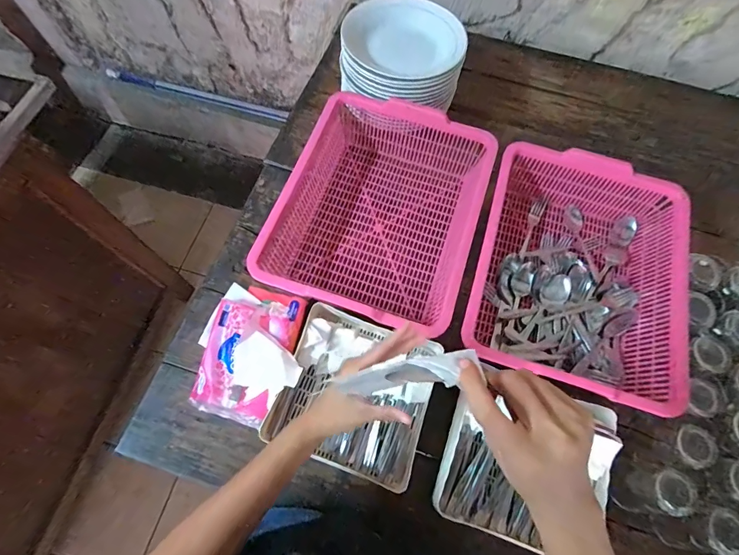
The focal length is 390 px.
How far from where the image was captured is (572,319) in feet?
2.072

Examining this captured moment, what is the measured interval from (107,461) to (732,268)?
1.524m

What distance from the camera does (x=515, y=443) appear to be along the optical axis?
22.9 cm

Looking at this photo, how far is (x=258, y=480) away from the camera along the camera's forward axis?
37.4cm

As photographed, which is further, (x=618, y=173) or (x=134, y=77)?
(x=134, y=77)

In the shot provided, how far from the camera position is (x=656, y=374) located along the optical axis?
1.848ft

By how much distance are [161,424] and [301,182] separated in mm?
436

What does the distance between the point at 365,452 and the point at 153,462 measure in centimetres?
31.2

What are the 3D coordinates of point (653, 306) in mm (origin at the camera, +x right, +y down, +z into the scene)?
(443, 46, 604)

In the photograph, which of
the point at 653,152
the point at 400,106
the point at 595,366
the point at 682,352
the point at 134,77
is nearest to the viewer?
the point at 682,352

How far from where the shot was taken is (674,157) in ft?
2.572

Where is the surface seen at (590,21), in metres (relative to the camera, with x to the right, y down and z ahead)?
(0.494, -0.572, 0.866)

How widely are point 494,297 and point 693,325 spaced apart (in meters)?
0.281

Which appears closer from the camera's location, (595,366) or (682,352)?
(682,352)

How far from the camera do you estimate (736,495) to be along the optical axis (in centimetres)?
48.7

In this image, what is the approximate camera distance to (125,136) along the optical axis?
160.3cm

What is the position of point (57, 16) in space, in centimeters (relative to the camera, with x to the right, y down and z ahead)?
(-107.8, -89.9, 133.8)

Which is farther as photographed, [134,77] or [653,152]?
[134,77]

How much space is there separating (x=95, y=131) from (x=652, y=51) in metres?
1.865

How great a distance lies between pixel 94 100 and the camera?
155.2cm

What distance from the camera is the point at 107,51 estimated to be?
4.557 ft

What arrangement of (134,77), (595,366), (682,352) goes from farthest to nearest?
(134,77) > (595,366) > (682,352)

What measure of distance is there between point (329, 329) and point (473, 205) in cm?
30.4
